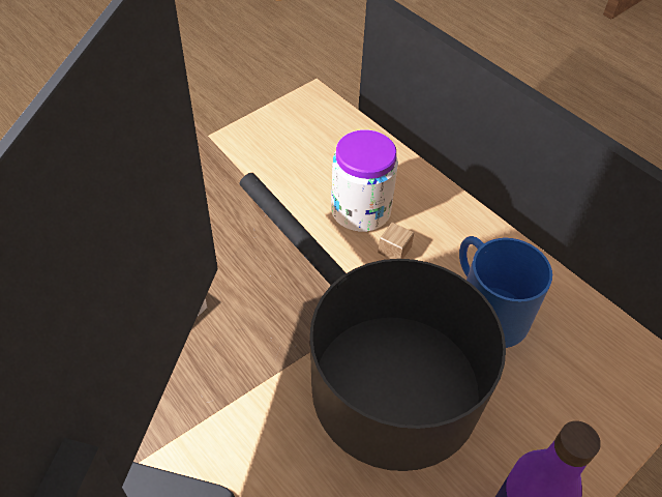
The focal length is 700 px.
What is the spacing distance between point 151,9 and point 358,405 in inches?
19.27

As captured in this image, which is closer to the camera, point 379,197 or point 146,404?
point 146,404

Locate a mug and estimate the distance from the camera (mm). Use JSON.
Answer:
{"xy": [509, 279], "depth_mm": 876}

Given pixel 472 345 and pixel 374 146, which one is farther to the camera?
pixel 374 146

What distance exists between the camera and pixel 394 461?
72.8 cm

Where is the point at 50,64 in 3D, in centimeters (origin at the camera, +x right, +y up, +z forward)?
(-84.5, 55.3, 212.1)

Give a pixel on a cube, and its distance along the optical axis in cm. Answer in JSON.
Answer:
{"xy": [395, 241], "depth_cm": 90.2}

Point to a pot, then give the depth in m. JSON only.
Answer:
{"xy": [395, 352], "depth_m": 0.835}

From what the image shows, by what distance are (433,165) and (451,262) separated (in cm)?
34.0

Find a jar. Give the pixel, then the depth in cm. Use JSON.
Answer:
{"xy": [363, 180], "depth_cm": 87.5}

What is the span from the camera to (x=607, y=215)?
978 millimetres

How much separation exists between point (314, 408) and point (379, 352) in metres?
0.103

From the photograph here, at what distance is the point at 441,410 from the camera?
2.593 ft

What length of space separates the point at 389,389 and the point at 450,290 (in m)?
0.133

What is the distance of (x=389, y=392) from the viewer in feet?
2.631

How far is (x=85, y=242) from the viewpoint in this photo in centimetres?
44.4

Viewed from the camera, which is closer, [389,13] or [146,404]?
[146,404]

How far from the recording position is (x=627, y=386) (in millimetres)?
820

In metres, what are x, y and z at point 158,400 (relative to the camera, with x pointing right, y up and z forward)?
(-0.159, -0.140, 0.649)

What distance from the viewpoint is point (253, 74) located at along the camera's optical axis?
2.122 meters

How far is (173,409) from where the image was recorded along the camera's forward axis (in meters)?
0.785
